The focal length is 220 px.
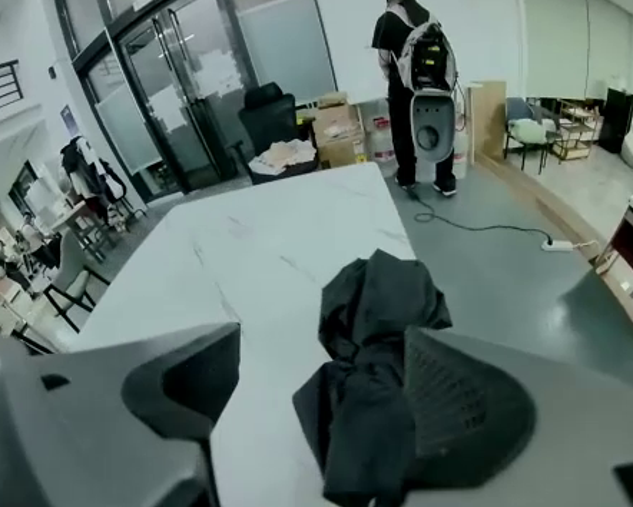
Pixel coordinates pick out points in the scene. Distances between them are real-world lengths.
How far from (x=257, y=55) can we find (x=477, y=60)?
2521 mm

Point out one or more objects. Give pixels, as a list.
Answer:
- umbrella (371, 332)

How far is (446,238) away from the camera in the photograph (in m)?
1.25

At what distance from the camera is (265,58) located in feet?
6.07

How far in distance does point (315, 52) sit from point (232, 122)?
1340mm

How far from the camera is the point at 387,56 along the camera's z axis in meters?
1.05

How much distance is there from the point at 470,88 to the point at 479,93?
0.73m

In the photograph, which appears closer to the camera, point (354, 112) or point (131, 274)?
point (131, 274)

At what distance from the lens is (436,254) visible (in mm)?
1191

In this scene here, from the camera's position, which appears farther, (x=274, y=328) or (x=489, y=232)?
(x=489, y=232)

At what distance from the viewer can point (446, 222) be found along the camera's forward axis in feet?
4.38

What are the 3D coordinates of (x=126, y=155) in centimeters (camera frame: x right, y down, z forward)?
(-312.9, -149.2, 264.9)

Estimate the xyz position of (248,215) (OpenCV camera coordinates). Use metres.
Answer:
(-0.165, -0.090, 0.507)

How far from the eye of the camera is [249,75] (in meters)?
1.96

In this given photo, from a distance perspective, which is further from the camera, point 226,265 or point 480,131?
point 480,131

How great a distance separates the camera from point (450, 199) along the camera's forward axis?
147.1cm

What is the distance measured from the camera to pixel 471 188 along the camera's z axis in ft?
4.94

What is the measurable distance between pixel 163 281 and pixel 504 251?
158.6 cm
